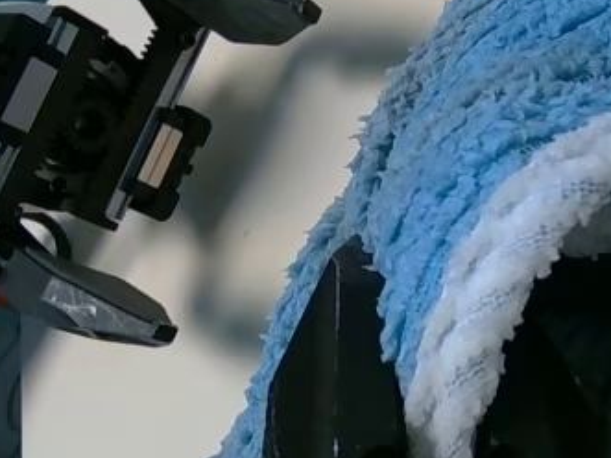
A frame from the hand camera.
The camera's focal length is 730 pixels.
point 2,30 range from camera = 20.6 centimeters.
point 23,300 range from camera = 18.6 centimeters.
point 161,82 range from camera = 22.4 centimeters.
